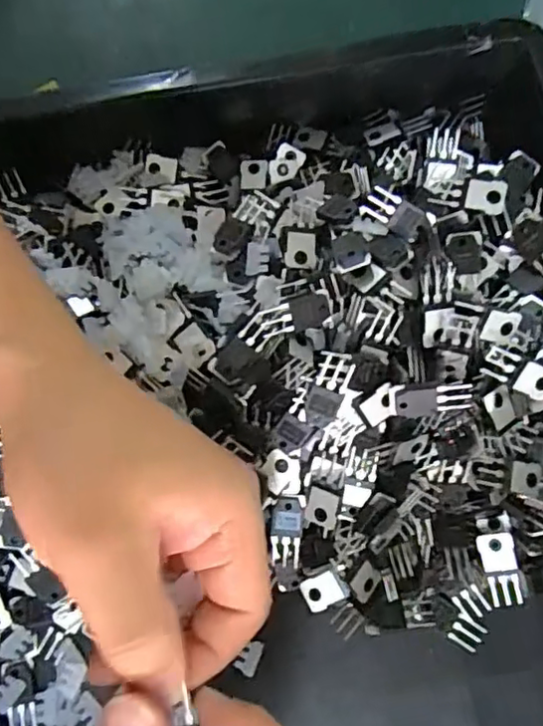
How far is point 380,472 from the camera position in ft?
0.919

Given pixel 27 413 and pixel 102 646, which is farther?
pixel 27 413

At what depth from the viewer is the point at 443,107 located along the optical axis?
13.31 inches

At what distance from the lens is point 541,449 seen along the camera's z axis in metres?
0.277

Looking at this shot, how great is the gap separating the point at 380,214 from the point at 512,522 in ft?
0.539

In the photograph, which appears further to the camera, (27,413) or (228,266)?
(228,266)

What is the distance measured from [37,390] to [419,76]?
0.257 metres

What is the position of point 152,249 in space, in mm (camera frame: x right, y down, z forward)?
(-61, -58, 307)

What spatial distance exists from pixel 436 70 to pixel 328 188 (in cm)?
8.9

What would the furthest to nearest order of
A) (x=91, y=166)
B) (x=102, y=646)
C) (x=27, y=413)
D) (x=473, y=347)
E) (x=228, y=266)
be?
(x=91, y=166), (x=228, y=266), (x=473, y=347), (x=27, y=413), (x=102, y=646)

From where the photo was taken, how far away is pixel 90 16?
0.421 meters

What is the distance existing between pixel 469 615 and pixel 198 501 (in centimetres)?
17.8

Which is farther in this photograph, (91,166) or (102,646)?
(91,166)

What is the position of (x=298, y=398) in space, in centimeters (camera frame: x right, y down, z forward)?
(1.2, 1.6, 27.1)

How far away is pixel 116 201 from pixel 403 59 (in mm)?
170

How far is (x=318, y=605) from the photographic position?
29.3 centimetres

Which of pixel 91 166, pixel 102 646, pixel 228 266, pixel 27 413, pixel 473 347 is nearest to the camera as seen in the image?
pixel 102 646

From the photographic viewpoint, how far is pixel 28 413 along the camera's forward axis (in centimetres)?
19.4

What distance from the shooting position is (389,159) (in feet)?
1.071

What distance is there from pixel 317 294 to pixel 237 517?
0.116 metres

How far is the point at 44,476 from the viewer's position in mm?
185

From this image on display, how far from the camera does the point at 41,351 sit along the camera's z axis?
0.672 ft

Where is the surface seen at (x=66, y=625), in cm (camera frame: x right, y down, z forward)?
(-10.3, 13.1, 29.9)
